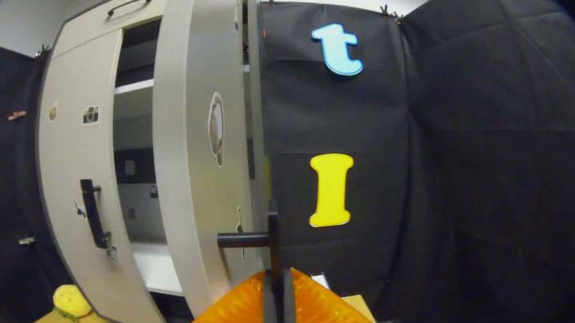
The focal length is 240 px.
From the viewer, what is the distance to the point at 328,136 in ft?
2.259

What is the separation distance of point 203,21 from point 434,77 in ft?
2.510

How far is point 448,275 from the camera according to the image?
0.564m

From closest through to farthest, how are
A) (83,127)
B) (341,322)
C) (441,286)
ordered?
(341,322), (83,127), (441,286)

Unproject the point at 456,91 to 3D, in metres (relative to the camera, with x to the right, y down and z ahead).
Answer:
(0.517, -0.240, 0.541)

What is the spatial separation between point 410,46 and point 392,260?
910mm

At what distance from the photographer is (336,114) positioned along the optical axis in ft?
2.241

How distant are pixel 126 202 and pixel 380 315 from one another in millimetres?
1168

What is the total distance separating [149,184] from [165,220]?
0.615 m

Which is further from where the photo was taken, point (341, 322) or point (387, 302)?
point (387, 302)

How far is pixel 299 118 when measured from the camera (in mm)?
677

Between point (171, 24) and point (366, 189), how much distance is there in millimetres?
728

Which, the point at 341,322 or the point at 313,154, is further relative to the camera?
the point at 313,154

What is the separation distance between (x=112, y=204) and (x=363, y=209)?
0.695 metres

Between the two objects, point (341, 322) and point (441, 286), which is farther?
point (441, 286)

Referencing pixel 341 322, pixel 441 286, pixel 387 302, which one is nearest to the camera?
pixel 341 322

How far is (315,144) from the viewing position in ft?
2.255

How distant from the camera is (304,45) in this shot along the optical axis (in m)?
0.649

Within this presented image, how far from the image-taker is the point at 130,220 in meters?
0.586

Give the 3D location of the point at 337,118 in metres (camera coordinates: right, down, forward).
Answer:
(0.153, -0.147, 0.685)

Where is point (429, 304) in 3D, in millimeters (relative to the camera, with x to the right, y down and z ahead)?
(551, 610, 596)

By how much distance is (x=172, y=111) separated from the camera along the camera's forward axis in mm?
79

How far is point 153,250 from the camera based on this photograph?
0.520 meters
